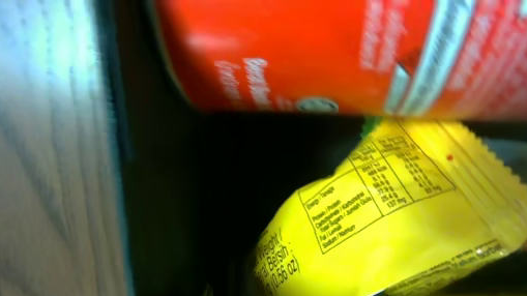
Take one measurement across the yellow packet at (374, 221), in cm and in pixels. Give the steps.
True size ≈ 7.1 cm
Opposite edges: (253, 289), (495, 155)
Size in the image = sqrt((495 - 253)^2 + (289 - 155)^2) = 277 px
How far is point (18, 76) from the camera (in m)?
0.147
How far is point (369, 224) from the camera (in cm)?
8.0
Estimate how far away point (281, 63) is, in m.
0.068
